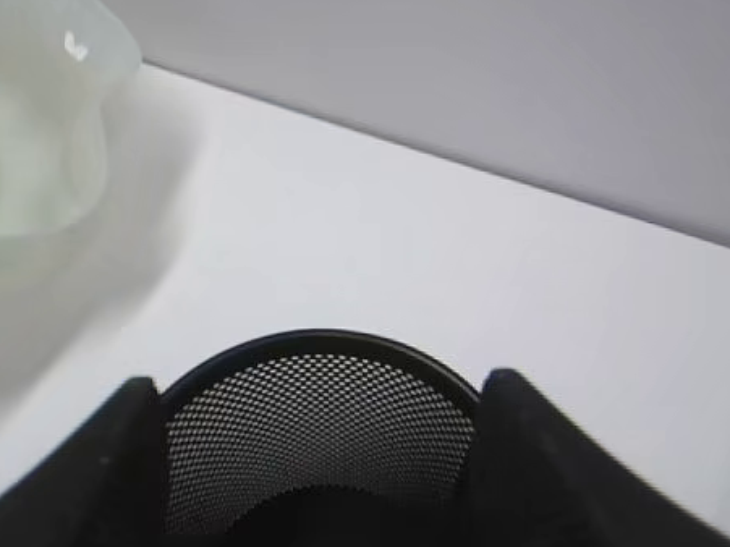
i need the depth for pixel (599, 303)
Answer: It's 27.9 cm away.
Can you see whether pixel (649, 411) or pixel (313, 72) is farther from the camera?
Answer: My answer is pixel (313, 72).
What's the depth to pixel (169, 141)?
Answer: I'd say 31.1 cm.
